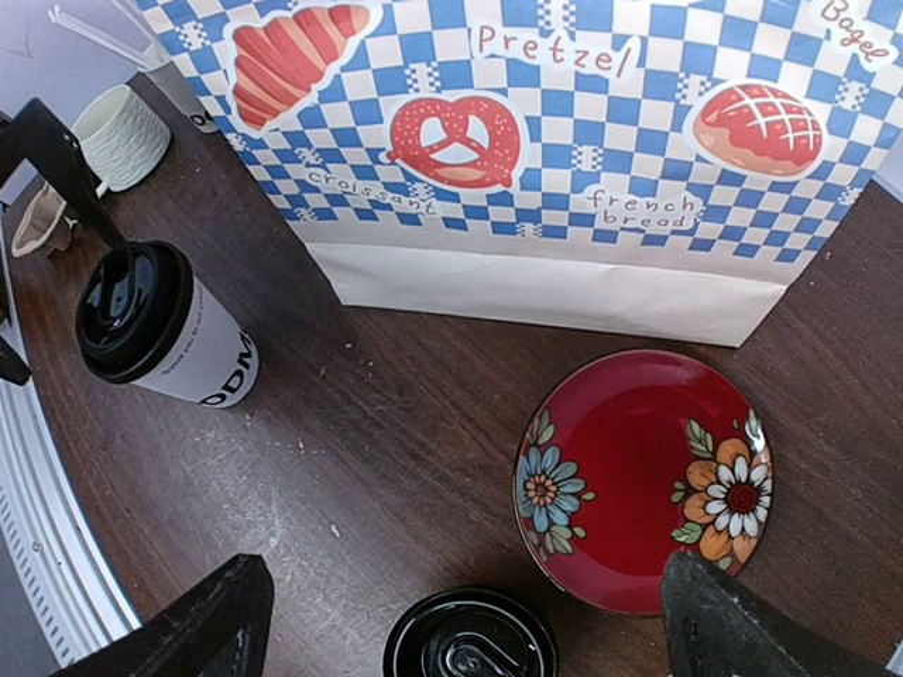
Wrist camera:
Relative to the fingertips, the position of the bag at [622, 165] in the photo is higher.
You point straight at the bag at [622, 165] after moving 6.1 cm right and 7.9 cm up.
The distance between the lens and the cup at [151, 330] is 21.7 cm.
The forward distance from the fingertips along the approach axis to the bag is 11.9 cm.
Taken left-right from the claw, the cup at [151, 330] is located 16.4 cm left.
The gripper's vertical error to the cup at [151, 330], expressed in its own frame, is 0.2 cm up.
